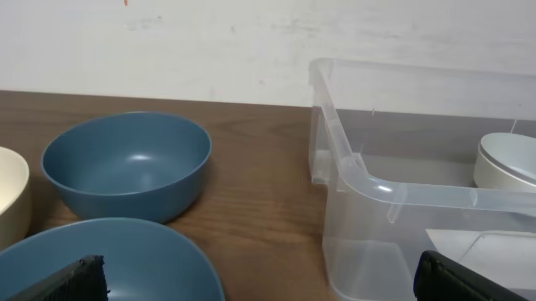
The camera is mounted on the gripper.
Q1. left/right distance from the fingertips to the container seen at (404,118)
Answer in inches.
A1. 8.0 inches right, more or less.

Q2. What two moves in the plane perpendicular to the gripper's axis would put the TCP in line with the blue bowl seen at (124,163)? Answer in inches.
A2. Move the gripper 6.3 inches left and 4.4 inches down.

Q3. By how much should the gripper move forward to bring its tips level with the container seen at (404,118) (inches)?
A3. Around 13.7 inches to go.

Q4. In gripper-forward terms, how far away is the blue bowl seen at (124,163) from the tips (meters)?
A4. That'd be 0.285 meters.

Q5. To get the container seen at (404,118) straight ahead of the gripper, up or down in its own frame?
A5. To aim directly at the container seen at (404,118), the end effector must shift, in its own frame, down.

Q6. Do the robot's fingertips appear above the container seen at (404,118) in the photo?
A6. No.

